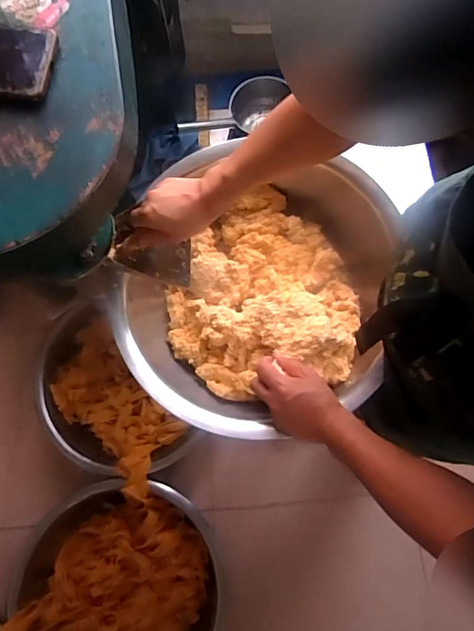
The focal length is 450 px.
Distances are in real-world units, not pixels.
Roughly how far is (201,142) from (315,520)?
45.81 inches

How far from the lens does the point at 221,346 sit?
2.485 ft

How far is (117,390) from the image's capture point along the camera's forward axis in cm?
137.1

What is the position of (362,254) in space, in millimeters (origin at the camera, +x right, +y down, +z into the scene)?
(242, -119, 854)

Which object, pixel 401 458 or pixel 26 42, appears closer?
pixel 26 42

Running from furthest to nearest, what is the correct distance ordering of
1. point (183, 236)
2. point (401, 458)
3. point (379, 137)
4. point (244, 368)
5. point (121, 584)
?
point (121, 584)
point (244, 368)
point (183, 236)
point (401, 458)
point (379, 137)

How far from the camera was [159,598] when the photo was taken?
4.190 feet

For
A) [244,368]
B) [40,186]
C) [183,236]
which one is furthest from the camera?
[244,368]

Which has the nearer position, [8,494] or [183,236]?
[183,236]

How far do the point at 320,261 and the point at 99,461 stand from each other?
91.8 cm

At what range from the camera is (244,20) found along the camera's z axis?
1.037 meters

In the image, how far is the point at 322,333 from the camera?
0.681 metres

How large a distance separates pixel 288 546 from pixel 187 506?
1.117ft

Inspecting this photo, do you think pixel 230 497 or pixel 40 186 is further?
pixel 230 497

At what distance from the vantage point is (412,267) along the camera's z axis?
1.539 feet

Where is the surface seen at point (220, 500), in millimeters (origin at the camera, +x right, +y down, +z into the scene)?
(-45, 539, 1382)

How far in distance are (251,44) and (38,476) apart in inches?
55.03

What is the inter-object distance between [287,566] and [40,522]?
29.11 inches

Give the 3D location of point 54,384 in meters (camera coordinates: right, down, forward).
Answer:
(-0.521, 0.194, 1.336)

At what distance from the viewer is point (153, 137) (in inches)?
39.18

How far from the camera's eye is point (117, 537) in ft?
4.274

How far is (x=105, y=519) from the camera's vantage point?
4.360 ft

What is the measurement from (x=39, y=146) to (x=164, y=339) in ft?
1.428
